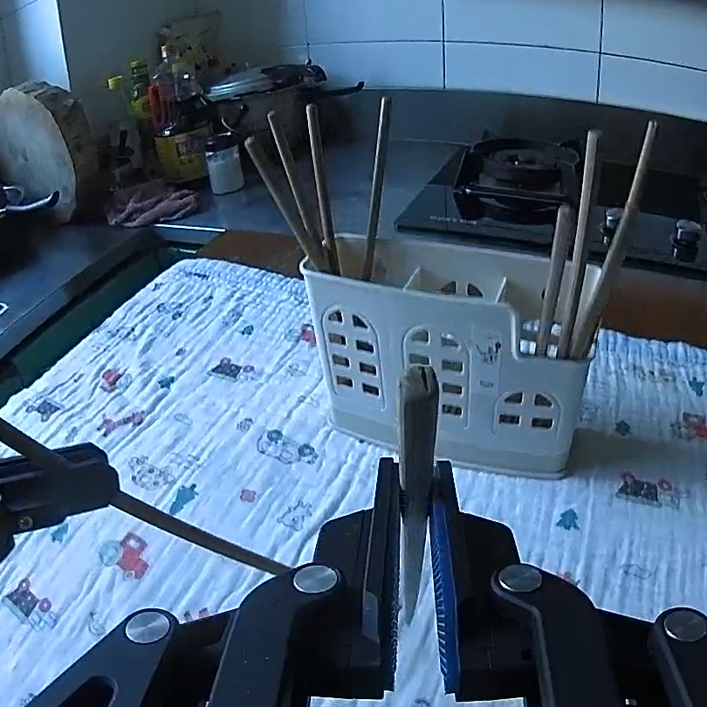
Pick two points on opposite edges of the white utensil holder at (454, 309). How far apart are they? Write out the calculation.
Physical size ≈ 18.5 cm
Edge pixels: (317, 334), (587, 374)
Apparent size = sqrt((587 - 317)^2 + (374 - 334)^2) = 273 px
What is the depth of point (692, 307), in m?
0.562
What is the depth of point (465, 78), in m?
1.060
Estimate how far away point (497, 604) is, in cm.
7.8
